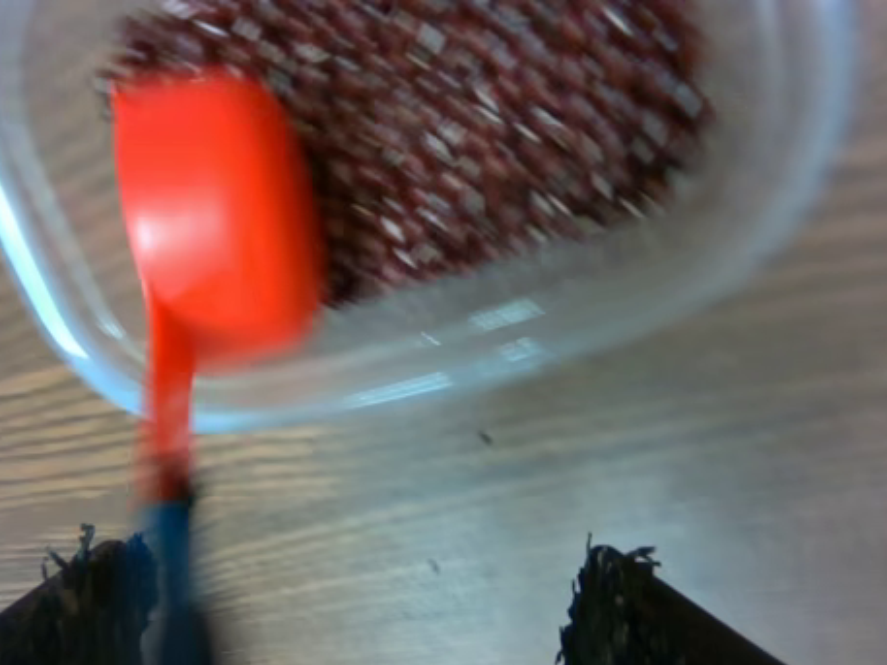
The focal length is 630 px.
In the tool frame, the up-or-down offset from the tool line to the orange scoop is 41 mm up.
